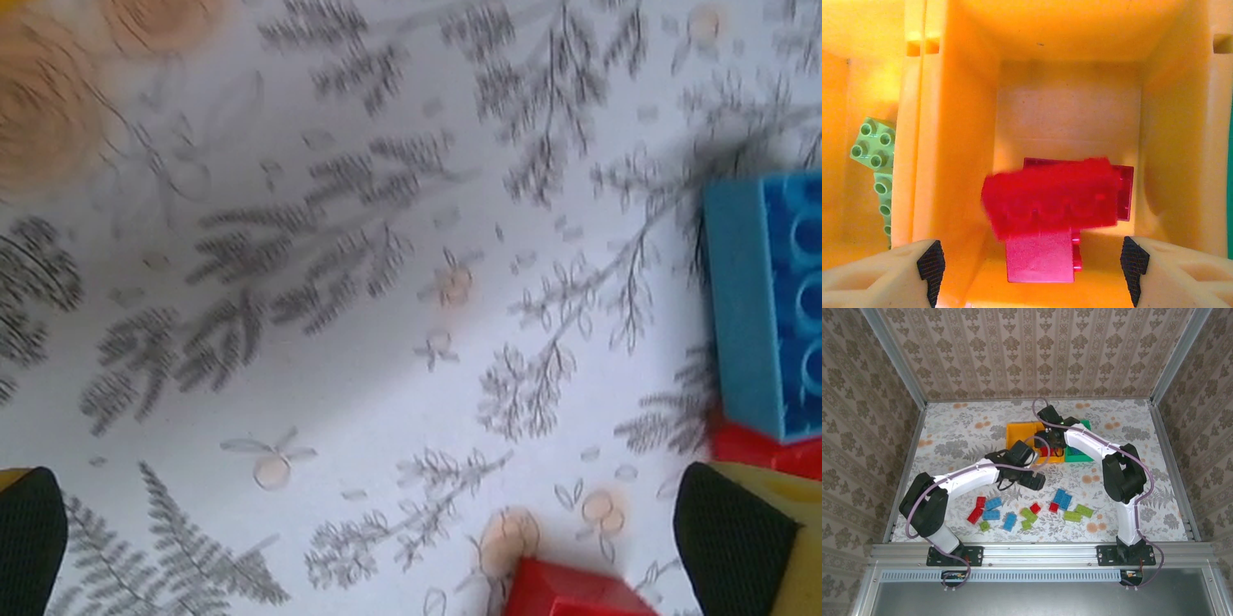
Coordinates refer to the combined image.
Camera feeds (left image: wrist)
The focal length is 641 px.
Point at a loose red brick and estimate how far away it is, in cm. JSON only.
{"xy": [581, 615], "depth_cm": 15.1}
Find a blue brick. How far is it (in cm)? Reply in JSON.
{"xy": [795, 311], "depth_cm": 15.2}
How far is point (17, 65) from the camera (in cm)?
14.3
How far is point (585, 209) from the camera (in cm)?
16.5
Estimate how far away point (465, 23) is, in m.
0.158
